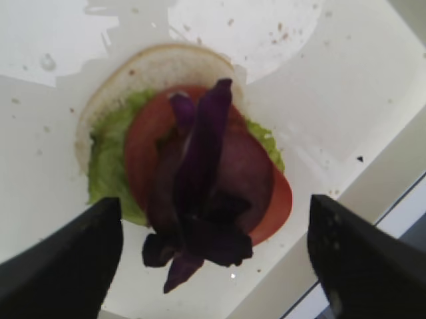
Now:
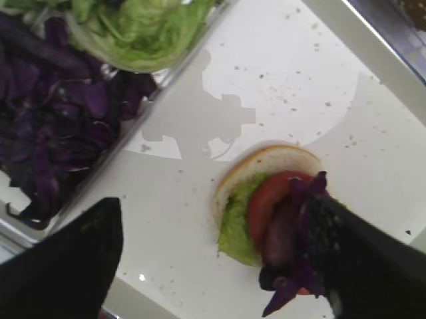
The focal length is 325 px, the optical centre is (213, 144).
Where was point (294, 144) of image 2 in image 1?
[194, 43]
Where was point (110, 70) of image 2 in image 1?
out of view
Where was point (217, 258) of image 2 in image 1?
hidden
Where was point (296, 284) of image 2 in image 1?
[193, 255]
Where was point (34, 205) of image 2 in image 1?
out of view
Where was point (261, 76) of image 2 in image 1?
out of view
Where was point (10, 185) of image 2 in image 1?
out of view
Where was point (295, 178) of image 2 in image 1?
[178, 94]
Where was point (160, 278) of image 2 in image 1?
hidden
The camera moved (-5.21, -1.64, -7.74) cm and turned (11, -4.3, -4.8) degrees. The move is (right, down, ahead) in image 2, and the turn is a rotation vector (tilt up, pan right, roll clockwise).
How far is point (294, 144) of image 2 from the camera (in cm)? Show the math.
In image 1: (194, 43)
Lens distortion: small
Corrected for the turn = (194, 43) rotated by (-11, 4.3, 4.8) degrees = (224, 108)
Shift in x = 224 - 294 = -70 px
Pixels from centre = 224 - 213 = 11 px
Depth = (focal length × move right - pixels from centre × move ahead) / shift = (325 × (-5.21) - 11 × (-7.74)) / (-70) = (-1693.25 - (-85.14)) / (-70) = -1608.11 / (-70) = 23.0 cm
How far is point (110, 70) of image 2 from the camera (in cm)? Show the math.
In image 1: out of view, so can't triangulate
Estimated depth ≈ 20.2 cm
